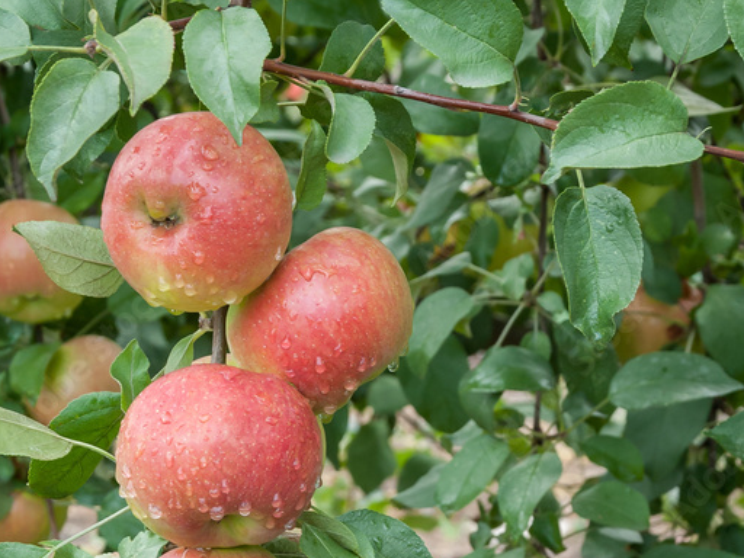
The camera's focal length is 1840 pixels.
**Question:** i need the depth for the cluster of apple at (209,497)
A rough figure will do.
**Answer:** 65 centimeters.

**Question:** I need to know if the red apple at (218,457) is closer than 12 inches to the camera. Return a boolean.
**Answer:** False

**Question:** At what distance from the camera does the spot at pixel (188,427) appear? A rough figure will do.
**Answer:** 64 centimeters.

